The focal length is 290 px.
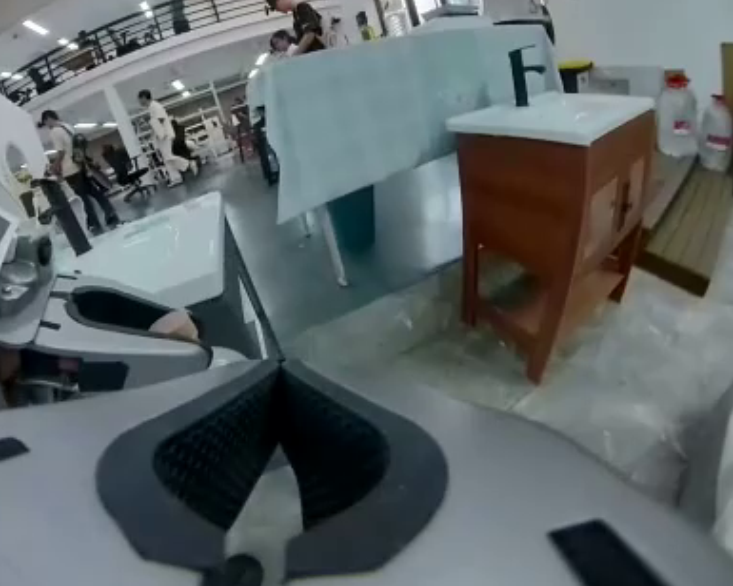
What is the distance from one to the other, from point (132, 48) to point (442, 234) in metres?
6.286

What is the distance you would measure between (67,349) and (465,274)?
1.090 meters

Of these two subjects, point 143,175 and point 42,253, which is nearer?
point 42,253

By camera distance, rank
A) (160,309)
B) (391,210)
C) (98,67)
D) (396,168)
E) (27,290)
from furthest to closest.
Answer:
(98,67) > (391,210) > (396,168) > (160,309) > (27,290)

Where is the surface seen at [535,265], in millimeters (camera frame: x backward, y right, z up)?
(-752, 453, 55)

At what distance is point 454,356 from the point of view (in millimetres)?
1101

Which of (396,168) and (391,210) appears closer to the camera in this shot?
(396,168)

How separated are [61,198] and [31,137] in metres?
4.194

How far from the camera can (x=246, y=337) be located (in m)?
0.352

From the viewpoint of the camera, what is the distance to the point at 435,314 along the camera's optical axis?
3.687 feet

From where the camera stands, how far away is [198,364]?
0.150 m

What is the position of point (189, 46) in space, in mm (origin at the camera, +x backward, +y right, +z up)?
(-3268, -3058, 4457)

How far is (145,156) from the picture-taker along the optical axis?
3823 mm

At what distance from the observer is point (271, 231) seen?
5.026 feet

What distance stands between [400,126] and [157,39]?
5.988 meters

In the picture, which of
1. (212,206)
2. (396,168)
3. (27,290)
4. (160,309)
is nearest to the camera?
(27,290)

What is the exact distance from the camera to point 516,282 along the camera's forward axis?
4.187 ft

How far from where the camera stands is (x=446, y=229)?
1228mm

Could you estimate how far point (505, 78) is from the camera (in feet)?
2.709

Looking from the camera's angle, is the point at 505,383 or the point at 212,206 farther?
the point at 505,383

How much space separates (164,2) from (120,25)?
38.70 inches

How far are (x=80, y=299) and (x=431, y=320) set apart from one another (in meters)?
1.090

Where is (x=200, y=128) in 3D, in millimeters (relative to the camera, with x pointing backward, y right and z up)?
(-4276, -3139, 3144)
